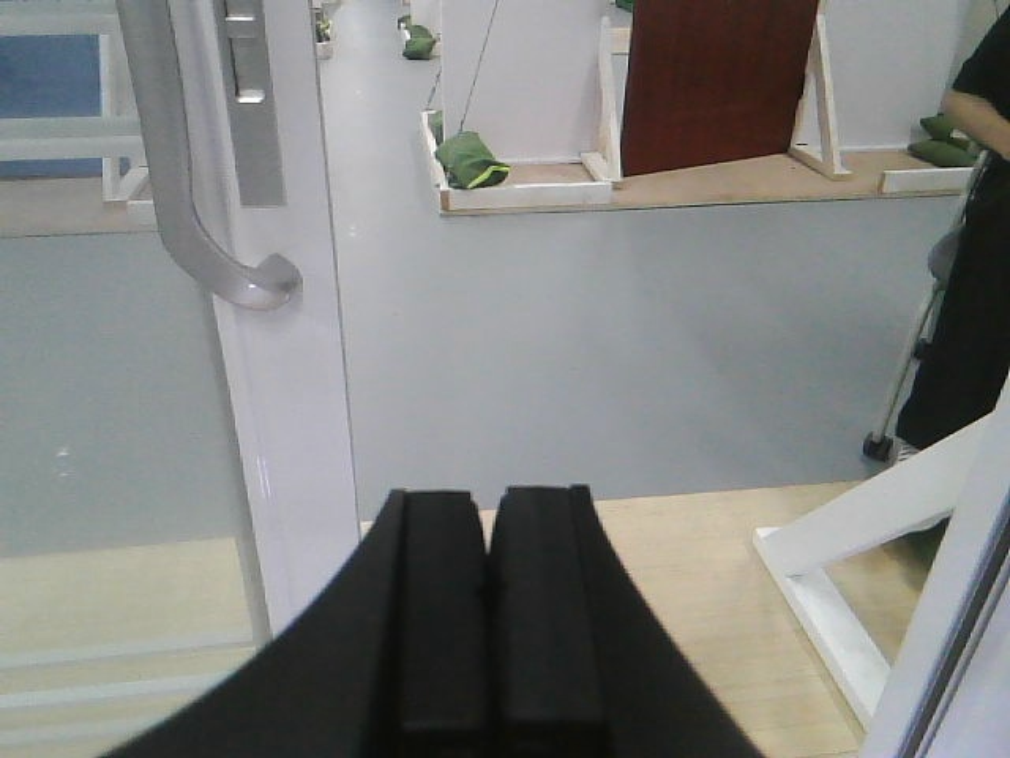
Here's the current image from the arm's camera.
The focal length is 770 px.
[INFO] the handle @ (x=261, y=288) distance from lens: 46 cm
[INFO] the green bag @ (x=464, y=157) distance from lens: 272 cm
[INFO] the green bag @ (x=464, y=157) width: 19 cm
